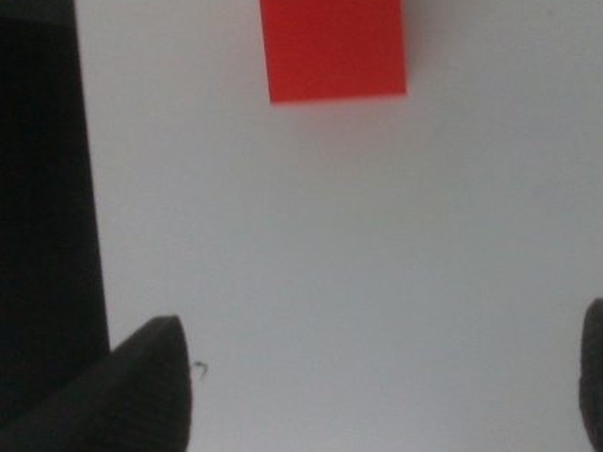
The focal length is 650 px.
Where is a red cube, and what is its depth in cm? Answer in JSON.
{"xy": [335, 25], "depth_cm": 22.1}
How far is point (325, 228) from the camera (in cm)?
28.3
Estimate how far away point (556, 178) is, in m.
0.276
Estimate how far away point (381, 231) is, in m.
0.282
